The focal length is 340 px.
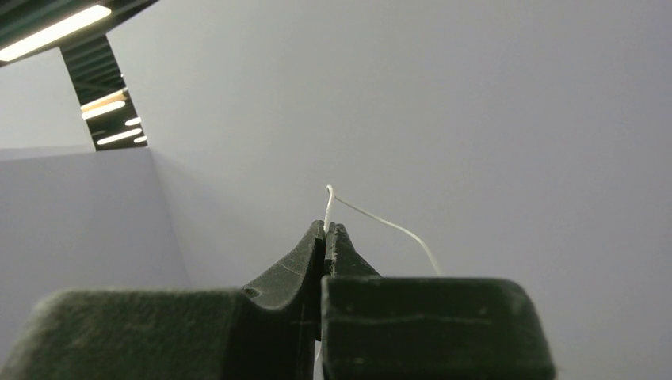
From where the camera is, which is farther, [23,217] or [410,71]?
[23,217]

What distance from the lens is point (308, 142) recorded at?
29.40 inches

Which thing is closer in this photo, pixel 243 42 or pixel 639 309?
pixel 639 309

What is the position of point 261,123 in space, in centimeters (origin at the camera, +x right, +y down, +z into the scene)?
(-18.2, -14.6, 78.0)

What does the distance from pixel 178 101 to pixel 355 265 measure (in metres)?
0.899

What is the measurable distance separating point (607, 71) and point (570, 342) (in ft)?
1.558

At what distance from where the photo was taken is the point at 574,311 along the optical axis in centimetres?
61.2

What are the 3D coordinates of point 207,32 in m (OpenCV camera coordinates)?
(-0.309, -0.357, 0.783)

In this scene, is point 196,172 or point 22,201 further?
point 196,172

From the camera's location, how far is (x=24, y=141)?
99.8 centimetres

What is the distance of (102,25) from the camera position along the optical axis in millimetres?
2364

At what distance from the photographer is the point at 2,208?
661 millimetres

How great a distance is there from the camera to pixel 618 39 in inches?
20.48

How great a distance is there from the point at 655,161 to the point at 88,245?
1.115 m

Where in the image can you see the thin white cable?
(404, 230)

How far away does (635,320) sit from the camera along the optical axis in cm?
57.7

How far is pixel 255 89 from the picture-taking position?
767mm

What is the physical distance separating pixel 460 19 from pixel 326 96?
0.938 ft
